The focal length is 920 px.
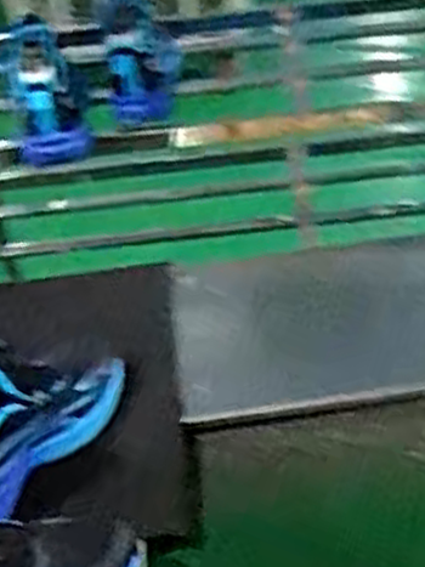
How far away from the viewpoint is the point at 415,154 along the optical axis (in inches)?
55.19

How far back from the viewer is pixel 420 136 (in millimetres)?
1395

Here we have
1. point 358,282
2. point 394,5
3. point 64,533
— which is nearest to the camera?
point 64,533

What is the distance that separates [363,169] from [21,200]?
20.54 inches

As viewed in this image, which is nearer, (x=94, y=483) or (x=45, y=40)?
(x=94, y=483)

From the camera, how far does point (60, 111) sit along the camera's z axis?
1.051 m

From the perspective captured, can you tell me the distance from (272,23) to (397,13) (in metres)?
0.175

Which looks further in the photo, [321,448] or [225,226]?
[225,226]

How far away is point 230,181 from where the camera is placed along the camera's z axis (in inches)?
55.76

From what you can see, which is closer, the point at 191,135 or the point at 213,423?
the point at 213,423

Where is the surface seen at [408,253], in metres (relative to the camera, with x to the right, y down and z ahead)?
(0.239, -0.037, 1.113)

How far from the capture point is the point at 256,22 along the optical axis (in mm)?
1328

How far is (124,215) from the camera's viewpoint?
1397 millimetres

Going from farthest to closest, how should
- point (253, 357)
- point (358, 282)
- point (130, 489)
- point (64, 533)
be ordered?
point (358, 282) > point (253, 357) > point (130, 489) > point (64, 533)

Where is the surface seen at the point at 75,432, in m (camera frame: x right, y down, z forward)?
(-0.128, 0.141, 0.872)

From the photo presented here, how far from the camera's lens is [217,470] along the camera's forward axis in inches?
36.07

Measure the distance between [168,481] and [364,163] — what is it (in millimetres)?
713

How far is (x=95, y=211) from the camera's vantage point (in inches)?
54.73

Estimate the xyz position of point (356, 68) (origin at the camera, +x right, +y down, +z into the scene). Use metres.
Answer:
(0.187, -0.277, 1.199)

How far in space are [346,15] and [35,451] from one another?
0.741 m

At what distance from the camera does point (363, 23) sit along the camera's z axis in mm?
1284

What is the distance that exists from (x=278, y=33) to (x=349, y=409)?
1.955ft

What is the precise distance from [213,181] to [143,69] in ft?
1.163
